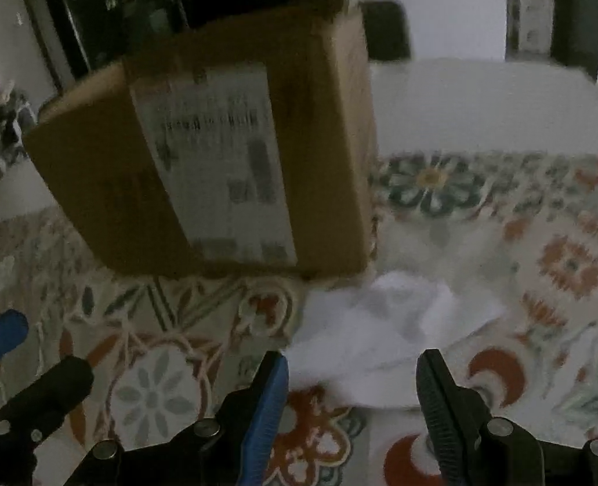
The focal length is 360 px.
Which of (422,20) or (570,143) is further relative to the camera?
(422,20)

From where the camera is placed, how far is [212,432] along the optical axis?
75mm

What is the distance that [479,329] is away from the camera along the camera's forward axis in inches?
7.08

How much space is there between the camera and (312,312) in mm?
210

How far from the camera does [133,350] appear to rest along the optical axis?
0.757 feet

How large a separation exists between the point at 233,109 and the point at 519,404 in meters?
0.202

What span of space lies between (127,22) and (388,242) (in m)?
1.821

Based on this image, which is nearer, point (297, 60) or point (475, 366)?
point (297, 60)

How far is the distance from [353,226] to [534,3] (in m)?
3.568

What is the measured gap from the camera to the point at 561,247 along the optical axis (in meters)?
0.201

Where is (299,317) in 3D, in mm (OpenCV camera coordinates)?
(0, 46, 217)

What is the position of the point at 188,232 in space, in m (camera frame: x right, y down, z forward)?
(-0.072, -0.007, 0.226)

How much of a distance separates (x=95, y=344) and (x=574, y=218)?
1.274 ft

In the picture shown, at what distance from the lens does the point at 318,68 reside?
0.135 m

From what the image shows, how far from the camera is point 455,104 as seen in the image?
0.373m

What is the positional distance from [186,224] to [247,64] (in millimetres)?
114

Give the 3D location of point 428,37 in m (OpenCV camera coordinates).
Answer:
(0.458, -0.793, 1.133)

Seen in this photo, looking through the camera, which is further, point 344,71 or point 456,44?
point 456,44

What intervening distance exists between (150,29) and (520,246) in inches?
70.74

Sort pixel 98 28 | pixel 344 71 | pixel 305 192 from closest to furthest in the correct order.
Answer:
pixel 344 71
pixel 305 192
pixel 98 28

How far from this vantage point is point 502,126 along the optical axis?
323 millimetres

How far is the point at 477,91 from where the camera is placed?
0.390 m

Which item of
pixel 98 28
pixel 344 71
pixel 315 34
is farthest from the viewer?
pixel 98 28
